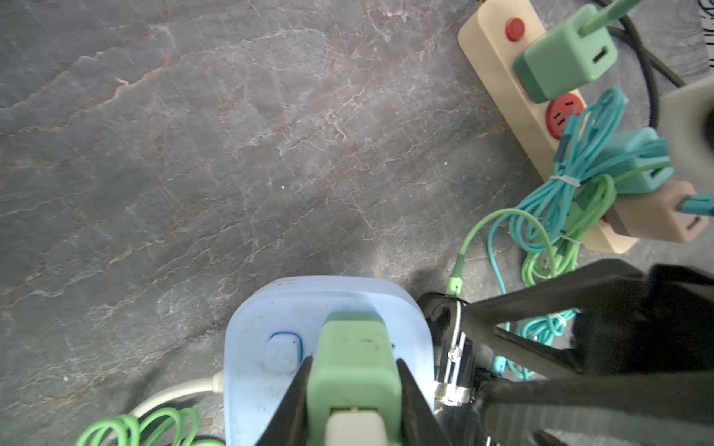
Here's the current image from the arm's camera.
Report the depth value at the beige strip at 499,77. (in inches) No need to be exact.

8

Depth estimate for the blue hub at 254,328, please. (in inches) No need to be exact.

4

How far back from the lens is point 584,180, in inches? No need to be exact.

8

Looking at this photo, what's the depth of point 498,307, in inches? No need to be exact.

5

depth of point 81,123
(in inches) No need to be exact.

6

What is the direct line distance between the blue hub at 254,328 and point 183,272, in inches? No need to be exact.

3

Which one's further back, point 585,186 or point 183,272?

point 585,186

Tell me how far into the scene point 283,309 sits, measured from the camera. (in inches) No need to be exact.

4

